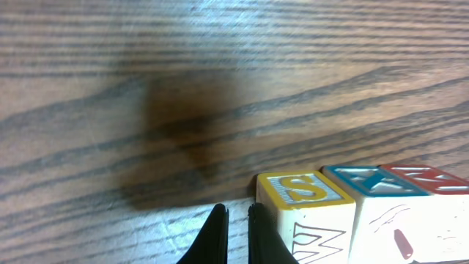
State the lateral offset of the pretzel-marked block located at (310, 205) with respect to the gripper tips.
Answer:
right by 2.7 centimeters
